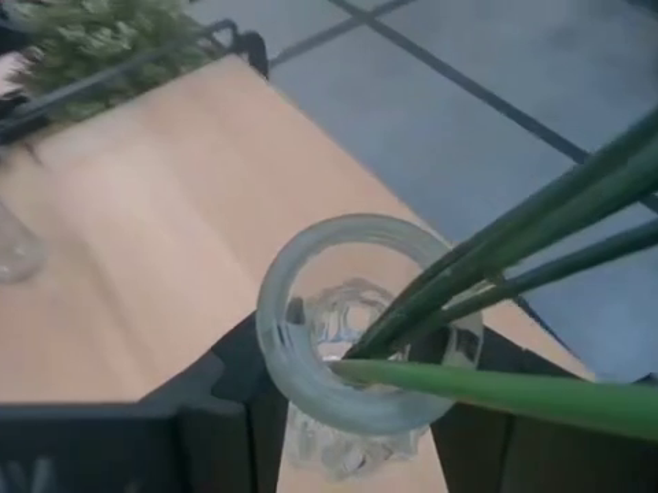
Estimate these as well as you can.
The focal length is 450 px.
- What's the depth to the spot at (76, 375)? In centimeters, please. Number only.
= 39.0
- Which is closer to where the photo was taken from, the spot at (251, 341) or the spot at (590, 312)?
= spot at (251, 341)
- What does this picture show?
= A view from above of a clear glass container holding green stems, between dark gripper jaws over a light wood-coloured surface.
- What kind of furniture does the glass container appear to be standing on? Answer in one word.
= Table
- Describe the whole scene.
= Several long green stems lean out over the rim of a clear glass container, seen from above between the dark jaws of a gripper. Below is a light wood-coloured surface, with another clear glass object at the left edge and a leafy plant beside a black frame at the upper left. Grey floor tiles with dark lines between them fill the upper right.
- How far away from the viewer does the stems at pixel (513, 237) sit? In centimeters, please. Number only.
= 6.2
